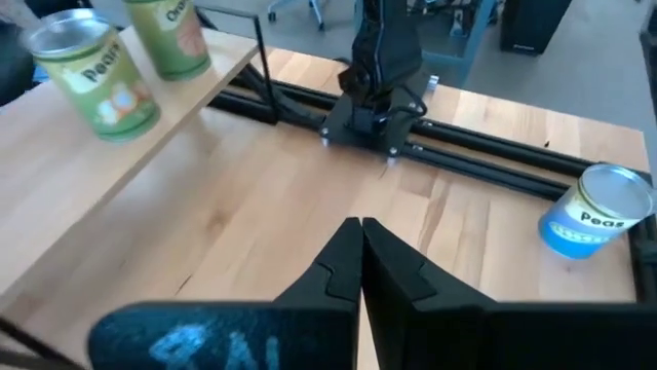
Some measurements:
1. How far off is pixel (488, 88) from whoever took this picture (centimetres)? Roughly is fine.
189
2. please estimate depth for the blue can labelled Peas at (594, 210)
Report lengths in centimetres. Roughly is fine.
33
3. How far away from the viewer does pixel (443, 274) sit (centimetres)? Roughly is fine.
7
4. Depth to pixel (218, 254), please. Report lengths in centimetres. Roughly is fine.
41
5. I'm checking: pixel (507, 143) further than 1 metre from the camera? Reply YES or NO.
NO
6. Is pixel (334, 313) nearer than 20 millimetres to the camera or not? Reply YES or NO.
NO
